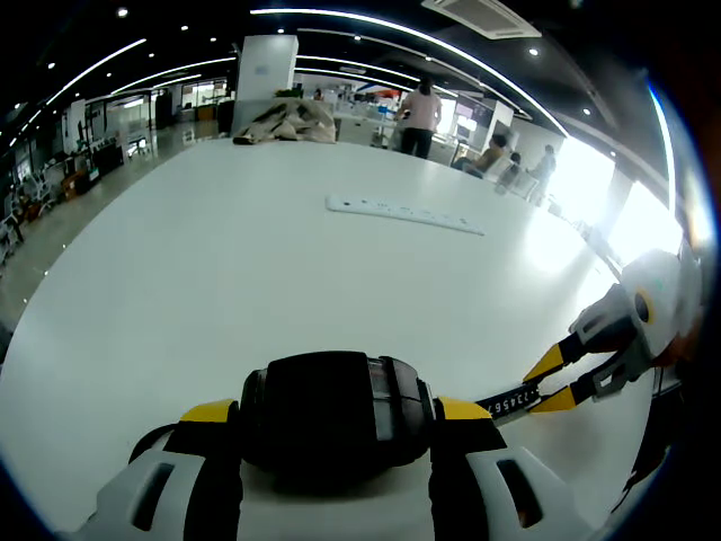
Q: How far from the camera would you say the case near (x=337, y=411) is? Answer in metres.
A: Estimated at 0.064 m.
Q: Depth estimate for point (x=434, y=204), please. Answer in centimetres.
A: The depth is 44.4 cm.
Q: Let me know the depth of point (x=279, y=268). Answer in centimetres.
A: The camera is 22.7 cm from point (x=279, y=268).
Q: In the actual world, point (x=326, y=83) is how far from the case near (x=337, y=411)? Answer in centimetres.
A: The distance is about 642.1 cm.
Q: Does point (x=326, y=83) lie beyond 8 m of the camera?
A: no
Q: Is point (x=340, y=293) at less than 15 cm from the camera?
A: no
